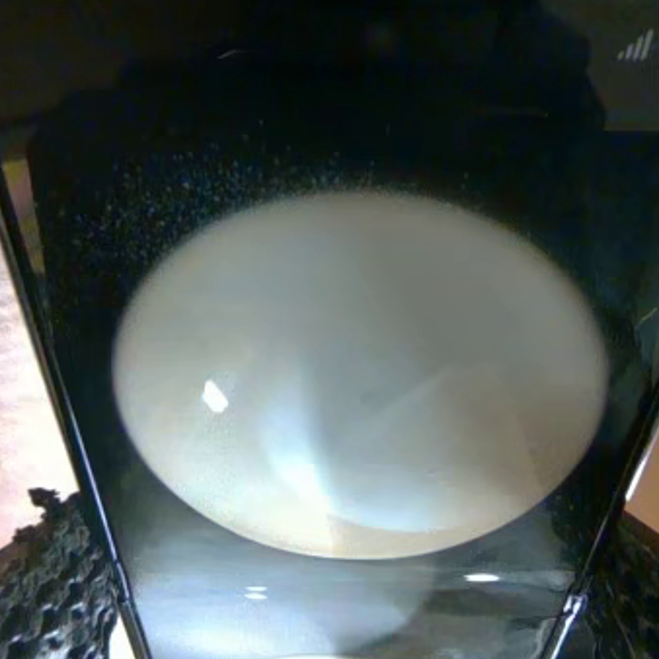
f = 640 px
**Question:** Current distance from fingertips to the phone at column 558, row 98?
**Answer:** 0.07 m

